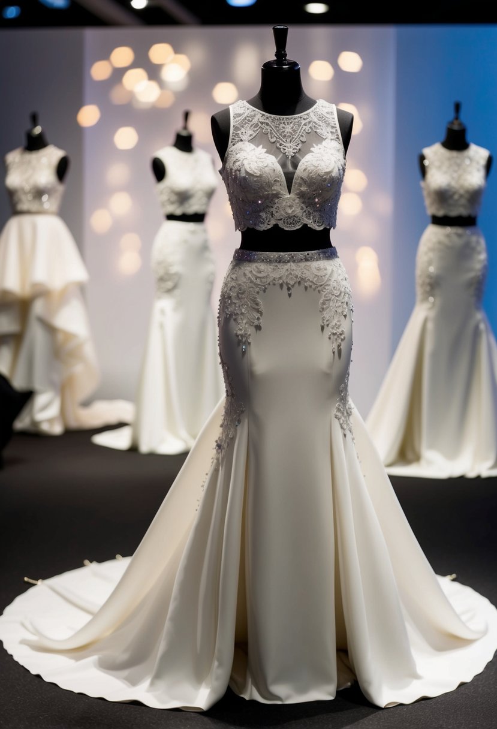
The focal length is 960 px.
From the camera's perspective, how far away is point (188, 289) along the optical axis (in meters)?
6.02

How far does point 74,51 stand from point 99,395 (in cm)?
268

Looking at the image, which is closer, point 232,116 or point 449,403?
point 232,116

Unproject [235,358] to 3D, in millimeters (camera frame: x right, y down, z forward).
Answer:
(-37, -19, 2842)

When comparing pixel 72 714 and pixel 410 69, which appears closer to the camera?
pixel 72 714

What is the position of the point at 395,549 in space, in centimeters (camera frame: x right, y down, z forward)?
(47, 59, 308)

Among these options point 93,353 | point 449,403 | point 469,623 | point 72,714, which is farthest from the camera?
point 93,353

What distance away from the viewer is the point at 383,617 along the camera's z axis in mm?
2855

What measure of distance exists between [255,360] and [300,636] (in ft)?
2.67

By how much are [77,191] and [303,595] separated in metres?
5.37

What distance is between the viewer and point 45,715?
2.67m

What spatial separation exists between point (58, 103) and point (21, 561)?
461 centimetres

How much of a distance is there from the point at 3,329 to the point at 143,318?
130cm

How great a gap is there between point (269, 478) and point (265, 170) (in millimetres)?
886

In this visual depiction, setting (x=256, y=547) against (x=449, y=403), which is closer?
(x=256, y=547)

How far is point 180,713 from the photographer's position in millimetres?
2701

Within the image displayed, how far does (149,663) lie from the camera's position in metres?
2.91

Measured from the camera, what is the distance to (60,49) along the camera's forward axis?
292 inches

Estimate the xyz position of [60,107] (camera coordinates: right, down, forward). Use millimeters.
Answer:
(-1463, -2007, 7496)

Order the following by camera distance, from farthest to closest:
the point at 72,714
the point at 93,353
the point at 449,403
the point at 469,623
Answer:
the point at 93,353
the point at 449,403
the point at 469,623
the point at 72,714

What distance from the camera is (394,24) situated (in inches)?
269

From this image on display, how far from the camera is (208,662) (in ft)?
9.23

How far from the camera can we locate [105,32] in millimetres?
7293
